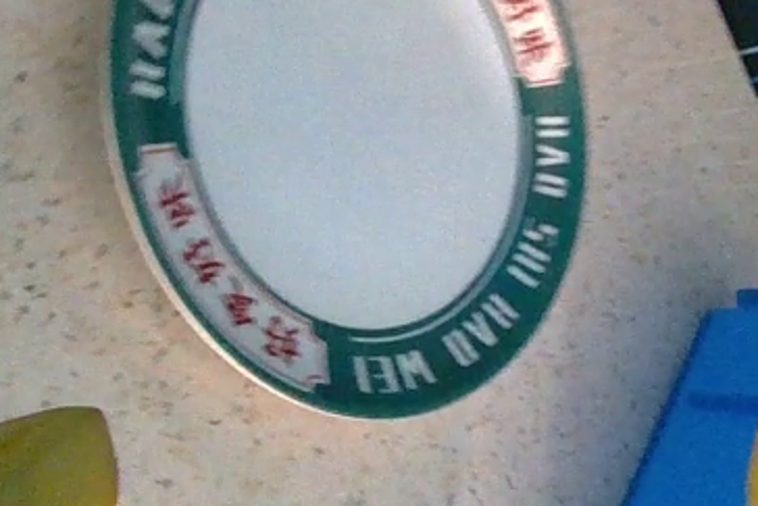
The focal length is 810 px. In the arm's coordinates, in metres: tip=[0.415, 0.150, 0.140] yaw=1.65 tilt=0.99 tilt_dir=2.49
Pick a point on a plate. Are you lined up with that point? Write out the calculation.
Plate: pixel (346, 117)
Going straight down, the gripper lands at: (37, 388)
Error right in the image ≈ 0.081 m
Error up in the image ≈ 0.075 m
Image right, in the arm's axes = (cos(yaw), sin(yaw)) = (cos(1.65), sin(1.65)) = (-0.079, 0.997)
Image up, in the arm's axes = (-sin(yaw), cos(yaw)) = (-0.997, -0.079)
Move = error right × image right + error up × image up = 0.081 × (-0.079, 0.997) + 0.075 × (-0.997, -0.079) = (-0.081, 0.075) m
New position = tip + move = (0.415, 0.150) + (-0.081, 0.075) = (0.334, 0.225) m
Distance to move = √((-0.081)² + 0.075²) = 0.110 m
Lined up (within 0.02 m)? 0.110 ≥ 0.02, so no
